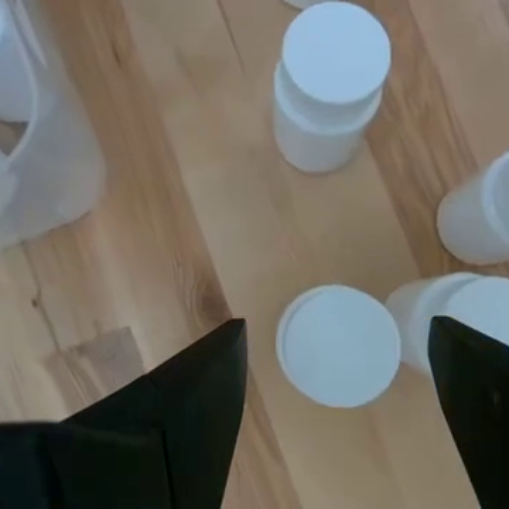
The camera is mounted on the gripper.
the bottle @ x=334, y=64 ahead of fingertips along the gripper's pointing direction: 2.4 inches.
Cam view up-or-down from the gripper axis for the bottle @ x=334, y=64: Up.
